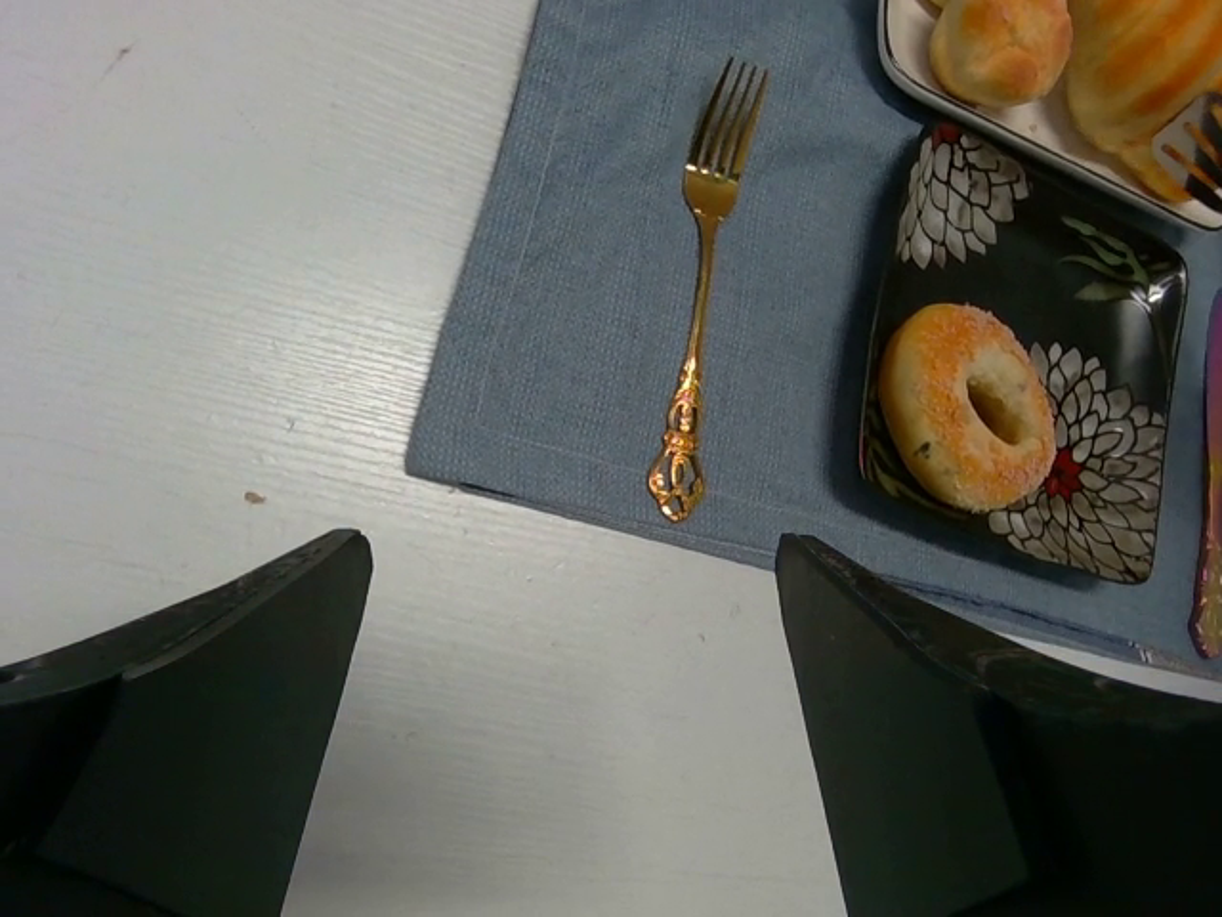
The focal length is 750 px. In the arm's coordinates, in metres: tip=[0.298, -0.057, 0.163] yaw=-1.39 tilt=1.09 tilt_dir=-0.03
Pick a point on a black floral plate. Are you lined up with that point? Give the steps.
Black floral plate: at (999, 237)
Where the gripper would land if lowered straight down: (441, 568)
Error right in the picture ≈ 0.277 m
Error up in the picture ≈ 0.174 m
Picture right, in the arm's axes = (cos(yaw), sin(yaw)) = (cos(-1.39), sin(-1.39)) = (0.180, -0.984)
Picture up, in the arm's axes = (-sin(yaw), cos(yaw)) = (0.984, 0.180)
Move = error right * picture right + error up * picture up = 0.277 * (0.180, -0.984) + 0.174 * (0.984, 0.180) = (0.221, -0.241) m
Goal = tip + move = (0.298, -0.057) + (0.221, -0.241) = (0.519, -0.298) m
Distance to move = sqrt(0.221^2 + (-0.241)^2) = 0.327 m
Lined up (within 0.02 m)? 0.327 >= 0.02, so no
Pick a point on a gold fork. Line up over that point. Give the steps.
Gold fork: at (728, 125)
Where the gripper would land if lowered straight down: (441, 568)
Error right in the picture ≈ 0.118 m
Error up in the picture ≈ 0.201 m
Picture right, in the arm's axes = (cos(yaw), sin(yaw)) = (cos(-1.39), sin(-1.39)) = (0.180, -0.984)
Picture up, in the arm's axes = (-sin(yaw), cos(yaw)) = (0.984, 0.180)
Move = error right * picture right + error up * picture up = 0.118 * (0.180, -0.984) + 0.201 * (0.984, 0.180) = (0.219, -0.080) m
Goal = tip + move = (0.298, -0.057) + (0.219, -0.080) = (0.517, -0.137) m
Distance to move = sqrt(0.219^2 + (-0.080)^2) = 0.233 m
Already lined up (within 0.02 m)? 0.233 >= 0.02, so no
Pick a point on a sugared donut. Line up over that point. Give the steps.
Sugared donut: at (961, 390)
Where the gripper would land if lowered straight down: (441, 568)
Error right in the picture ≈ 0.209 m
Error up in the picture ≈ 0.078 m
Picture right, in the arm's axes = (cos(yaw), sin(yaw)) = (cos(-1.39), sin(-1.39)) = (0.180, -0.984)
Picture up, in the arm's axes = (-sin(yaw), cos(yaw)) = (0.984, 0.180)
Move = error right * picture right + error up * picture up = 0.209 * (0.180, -0.984) + 0.078 * (0.984, 0.180) = (0.114, -0.192) m
Goal = tip + move = (0.298, -0.057) + (0.114, -0.192) = (0.412, -0.249) m
Distance to move = sqrt(0.114^2 + (-0.192)^2) = 0.223 m
Already lined up (within 0.02 m)? 0.223 >= 0.02, so no
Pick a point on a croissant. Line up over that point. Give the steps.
Croissant: at (1148, 56)
Where the gripper would land if lowered straight down: (441, 568)
Error right in the picture ≈ 0.315 m
Error up in the picture ≈ 0.247 m
Picture right, in the arm's axes = (cos(yaw), sin(yaw)) = (cos(-1.39), sin(-1.39)) = (0.180, -0.984)
Picture up, in the arm's axes = (-sin(yaw), cos(yaw)) = (0.984, 0.180)
Move = error right * picture right + error up * picture up = 0.315 * (0.180, -0.984) + 0.247 * (0.984, 0.180) = (0.300, -0.266) m
Goal = tip + move = (0.298, -0.057) + (0.300, -0.266) = (0.598, -0.323) m
Distance to move = sqrt(0.300^2 + (-0.266)^2) = 0.401 m
Already lined up (within 0.02 m)? 0.401 >= 0.02, so no
